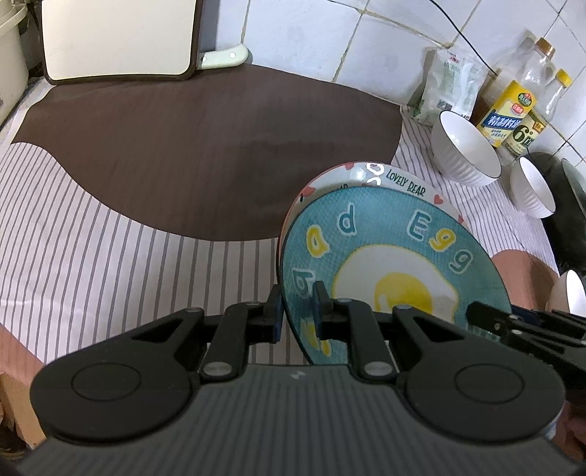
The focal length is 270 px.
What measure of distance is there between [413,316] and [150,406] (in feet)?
0.28

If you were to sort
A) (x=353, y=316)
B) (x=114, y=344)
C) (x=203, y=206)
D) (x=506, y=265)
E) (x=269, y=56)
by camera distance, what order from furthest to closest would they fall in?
(x=269, y=56) → (x=506, y=265) → (x=203, y=206) → (x=353, y=316) → (x=114, y=344)

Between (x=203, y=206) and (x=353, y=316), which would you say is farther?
(x=203, y=206)

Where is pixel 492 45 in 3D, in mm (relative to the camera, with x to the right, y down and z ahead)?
(319, -289, 280)

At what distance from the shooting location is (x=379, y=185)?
0.766ft

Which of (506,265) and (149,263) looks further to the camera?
(506,265)

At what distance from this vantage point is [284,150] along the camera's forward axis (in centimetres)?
28.3

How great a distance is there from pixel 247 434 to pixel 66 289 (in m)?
0.21

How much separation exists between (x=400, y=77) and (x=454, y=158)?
7.04 inches

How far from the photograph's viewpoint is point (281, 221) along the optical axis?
0.787 ft

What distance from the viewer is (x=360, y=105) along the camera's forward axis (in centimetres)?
36.8

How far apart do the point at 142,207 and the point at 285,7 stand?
0.31 metres

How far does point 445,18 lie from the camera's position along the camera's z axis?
26.7 centimetres

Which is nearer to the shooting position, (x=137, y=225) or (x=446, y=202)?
(x=137, y=225)

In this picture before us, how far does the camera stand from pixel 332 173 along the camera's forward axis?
212mm

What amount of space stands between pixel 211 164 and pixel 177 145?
4.5cm

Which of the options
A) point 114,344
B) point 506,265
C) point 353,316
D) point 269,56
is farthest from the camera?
point 269,56

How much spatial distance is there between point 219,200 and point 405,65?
1.151ft

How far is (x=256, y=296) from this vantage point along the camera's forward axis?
0.20 meters

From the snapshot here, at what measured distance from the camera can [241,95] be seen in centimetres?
31.3

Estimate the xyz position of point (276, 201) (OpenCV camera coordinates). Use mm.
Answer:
(-18, -20, 249)

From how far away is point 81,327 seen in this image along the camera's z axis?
0.15 m

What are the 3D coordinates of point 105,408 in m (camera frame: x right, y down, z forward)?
(-0.042, 0.040, 0.038)
